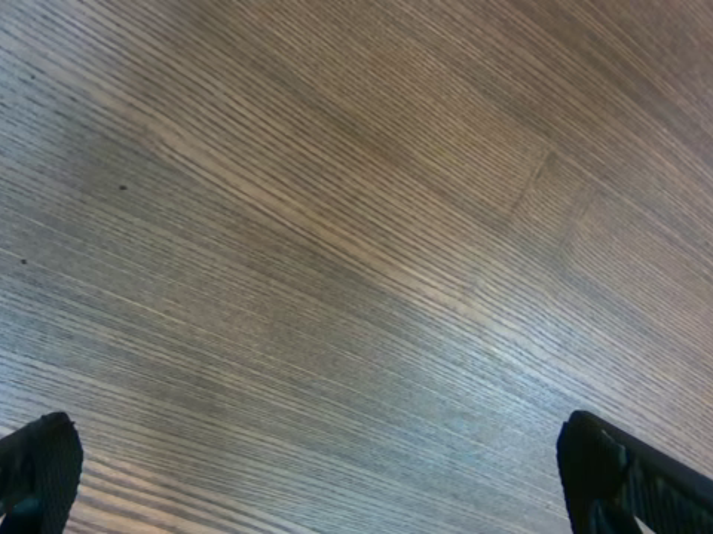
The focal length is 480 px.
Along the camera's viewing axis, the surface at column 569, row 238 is 26.0 centimeters out.
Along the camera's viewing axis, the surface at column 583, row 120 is 25.2 centimeters out.
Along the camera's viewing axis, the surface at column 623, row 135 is 26.2 centimeters out.
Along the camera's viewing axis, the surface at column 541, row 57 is 23.8 centimeters out.
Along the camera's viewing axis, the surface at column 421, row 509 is 25.4 centimeters out.
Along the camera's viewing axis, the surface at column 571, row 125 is 24.9 centimeters out.
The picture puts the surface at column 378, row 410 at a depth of 23.5 centimeters.
